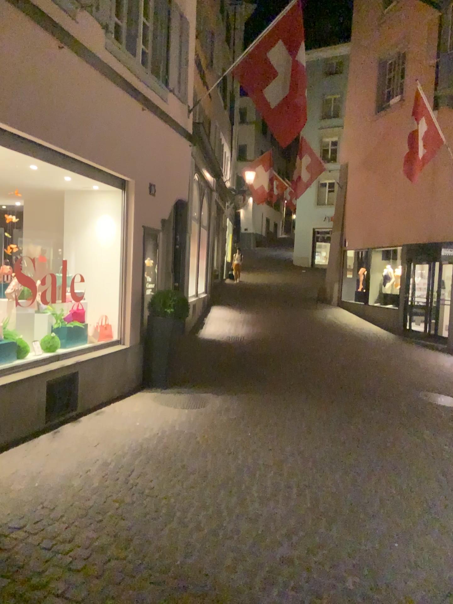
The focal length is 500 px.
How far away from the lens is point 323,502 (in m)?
3.97

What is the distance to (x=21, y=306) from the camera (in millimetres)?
4711

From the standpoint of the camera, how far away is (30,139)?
4301 mm

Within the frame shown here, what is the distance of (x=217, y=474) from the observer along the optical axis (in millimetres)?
4219

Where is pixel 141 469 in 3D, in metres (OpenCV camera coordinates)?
(-0.69, 1.42, 4.11)

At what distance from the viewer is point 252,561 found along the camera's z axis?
2992mm

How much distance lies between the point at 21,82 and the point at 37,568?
11.9 feet

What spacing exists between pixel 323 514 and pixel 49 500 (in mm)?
1976

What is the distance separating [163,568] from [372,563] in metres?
1.38

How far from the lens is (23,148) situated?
4293 millimetres

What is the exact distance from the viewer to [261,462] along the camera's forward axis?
4.57 meters

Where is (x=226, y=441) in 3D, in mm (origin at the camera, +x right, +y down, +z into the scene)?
(9, 1450, 4996)

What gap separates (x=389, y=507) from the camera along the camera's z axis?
4.13 metres

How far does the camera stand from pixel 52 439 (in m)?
4.46

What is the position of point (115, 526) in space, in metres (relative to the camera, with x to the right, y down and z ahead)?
(-0.69, 1.45, 3.16)
